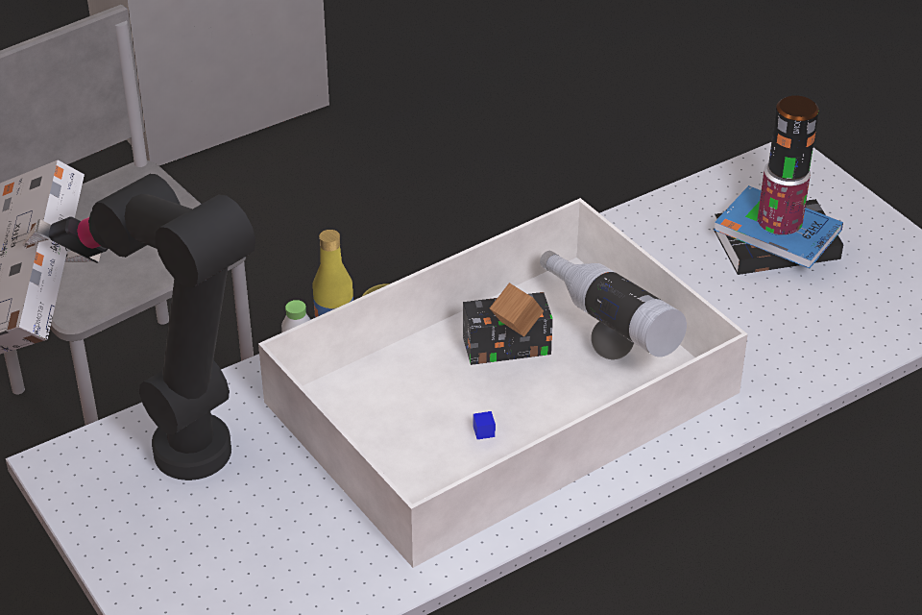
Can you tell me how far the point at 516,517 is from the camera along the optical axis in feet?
8.496

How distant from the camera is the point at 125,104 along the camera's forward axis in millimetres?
3885

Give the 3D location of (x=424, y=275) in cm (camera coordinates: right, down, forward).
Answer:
(-5.7, -4.9, 281.3)

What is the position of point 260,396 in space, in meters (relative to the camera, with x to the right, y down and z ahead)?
(-0.304, 0.135, 2.774)

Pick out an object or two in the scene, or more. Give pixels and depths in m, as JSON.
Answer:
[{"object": "box", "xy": [500, 337], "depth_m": 2.795}, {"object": "cube", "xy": [517, 309], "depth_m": 2.723}]

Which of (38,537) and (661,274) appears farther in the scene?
(38,537)

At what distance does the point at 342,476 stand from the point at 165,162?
7.595 ft

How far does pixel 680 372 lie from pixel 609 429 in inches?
5.33

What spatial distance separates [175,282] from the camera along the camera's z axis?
7.816 ft

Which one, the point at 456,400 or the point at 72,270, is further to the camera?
the point at 72,270

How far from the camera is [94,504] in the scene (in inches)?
102.72

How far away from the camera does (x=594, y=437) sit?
2609 mm

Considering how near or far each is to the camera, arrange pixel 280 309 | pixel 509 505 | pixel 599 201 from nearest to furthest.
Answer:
pixel 509 505, pixel 280 309, pixel 599 201

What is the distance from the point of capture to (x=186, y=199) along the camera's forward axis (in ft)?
12.813

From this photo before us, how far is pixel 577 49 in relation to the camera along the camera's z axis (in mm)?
5168

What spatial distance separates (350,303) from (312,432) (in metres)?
0.223

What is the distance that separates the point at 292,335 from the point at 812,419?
795 millimetres

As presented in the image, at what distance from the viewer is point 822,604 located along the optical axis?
144.21 inches
